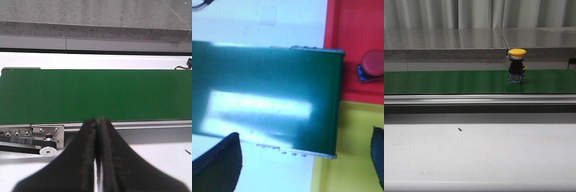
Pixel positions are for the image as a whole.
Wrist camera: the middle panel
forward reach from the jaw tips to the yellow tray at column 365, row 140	18.6 cm.
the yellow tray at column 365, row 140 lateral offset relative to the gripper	Right 9.9 cm.
